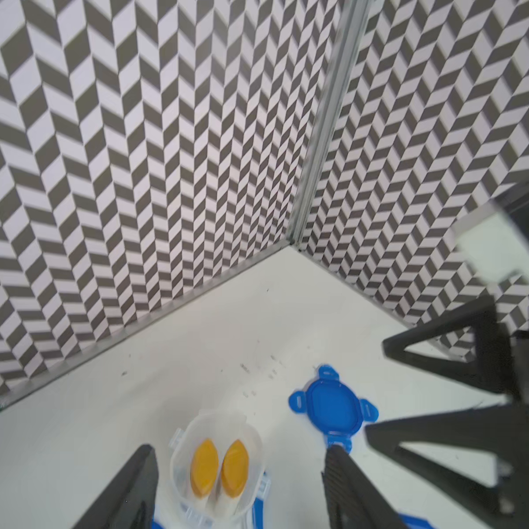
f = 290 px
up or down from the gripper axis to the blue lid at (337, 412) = Down.
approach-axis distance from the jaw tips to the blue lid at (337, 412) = 0.24 m.
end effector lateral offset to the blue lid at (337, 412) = 0.16 m to the right.
